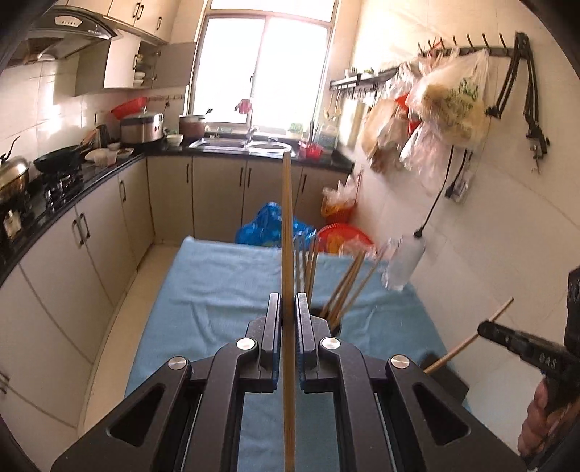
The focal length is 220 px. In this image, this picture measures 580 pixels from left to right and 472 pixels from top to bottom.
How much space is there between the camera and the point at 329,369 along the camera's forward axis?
0.07 meters

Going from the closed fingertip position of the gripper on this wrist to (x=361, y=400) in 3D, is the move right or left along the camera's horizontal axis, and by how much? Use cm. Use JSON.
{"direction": "right", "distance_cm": 2.1}

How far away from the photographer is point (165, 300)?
42.4 centimetres

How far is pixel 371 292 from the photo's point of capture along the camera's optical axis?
0.58 metres

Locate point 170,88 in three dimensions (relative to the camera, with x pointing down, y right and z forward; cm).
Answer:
(-130.6, -100.3, 136.4)

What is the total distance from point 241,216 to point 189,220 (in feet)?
1.33

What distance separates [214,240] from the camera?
1.67 meters

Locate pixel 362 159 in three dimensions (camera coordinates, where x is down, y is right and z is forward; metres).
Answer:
(-0.521, 0.466, 1.287)

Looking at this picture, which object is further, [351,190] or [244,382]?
[351,190]

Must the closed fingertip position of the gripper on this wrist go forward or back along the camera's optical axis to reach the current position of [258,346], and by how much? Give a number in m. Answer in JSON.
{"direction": "back", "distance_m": 0.051}

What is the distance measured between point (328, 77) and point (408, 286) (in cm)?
174.1

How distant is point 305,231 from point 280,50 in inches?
65.64

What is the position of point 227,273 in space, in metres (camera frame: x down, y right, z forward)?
(0.077, -0.153, 0.541)

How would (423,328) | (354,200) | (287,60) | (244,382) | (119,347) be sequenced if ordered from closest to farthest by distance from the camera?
(244,382), (423,328), (119,347), (354,200), (287,60)

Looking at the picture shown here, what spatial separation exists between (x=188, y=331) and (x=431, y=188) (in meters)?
0.83

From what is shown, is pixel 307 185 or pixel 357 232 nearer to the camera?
pixel 357 232

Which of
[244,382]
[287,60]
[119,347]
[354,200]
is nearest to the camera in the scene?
[244,382]

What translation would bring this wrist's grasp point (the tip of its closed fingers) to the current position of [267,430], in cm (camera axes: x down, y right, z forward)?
(26.0, -3.2, 12.7)

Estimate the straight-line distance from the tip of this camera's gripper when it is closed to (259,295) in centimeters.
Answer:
38.8

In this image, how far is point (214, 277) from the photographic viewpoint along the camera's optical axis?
51.9 cm

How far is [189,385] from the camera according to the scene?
0.06 m

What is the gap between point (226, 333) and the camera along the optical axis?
40.1 cm

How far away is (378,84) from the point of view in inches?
39.29

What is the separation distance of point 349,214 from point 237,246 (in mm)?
952

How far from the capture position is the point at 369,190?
1.20 m

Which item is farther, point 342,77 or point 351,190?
point 342,77

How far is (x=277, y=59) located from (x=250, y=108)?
596 millimetres
